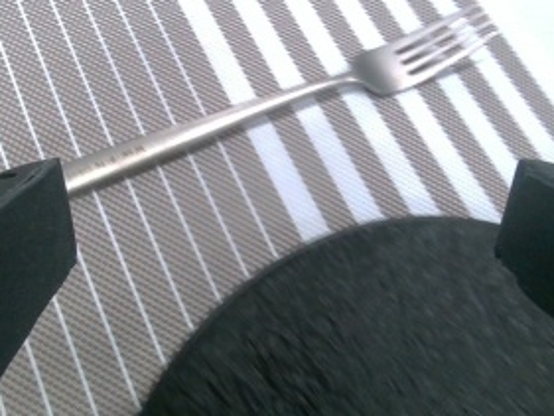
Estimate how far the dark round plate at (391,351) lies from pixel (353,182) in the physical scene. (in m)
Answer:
0.067 metres
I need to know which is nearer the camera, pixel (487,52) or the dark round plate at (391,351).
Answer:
the dark round plate at (391,351)
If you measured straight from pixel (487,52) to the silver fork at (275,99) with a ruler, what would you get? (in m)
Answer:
0.106 metres
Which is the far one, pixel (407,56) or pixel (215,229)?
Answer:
pixel (407,56)
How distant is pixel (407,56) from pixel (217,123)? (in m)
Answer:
0.092 metres
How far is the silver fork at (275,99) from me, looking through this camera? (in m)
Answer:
0.179 metres
